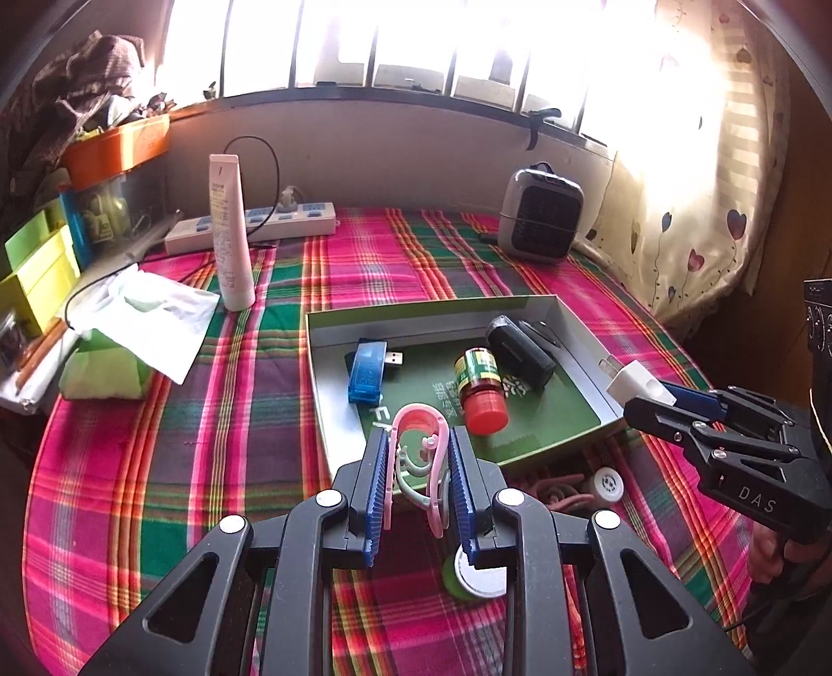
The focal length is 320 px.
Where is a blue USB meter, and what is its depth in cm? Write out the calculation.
Pixel: (368, 364)
Endpoints: (351, 370), (382, 374)
Apparent span = √((382 - 351)² + (374 - 370)²) = 31 px
True span ≈ 2.2 cm
Depth = focal length · true span / apparent span = 320 · 2.2 / 31 = 22.7 cm
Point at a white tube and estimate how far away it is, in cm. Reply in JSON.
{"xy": [235, 275], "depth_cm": 24.7}
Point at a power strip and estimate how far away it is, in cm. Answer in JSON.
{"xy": [189, 235], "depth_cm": 33.9}
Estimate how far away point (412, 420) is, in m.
0.121
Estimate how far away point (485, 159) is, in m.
0.514
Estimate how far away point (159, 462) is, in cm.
15.5
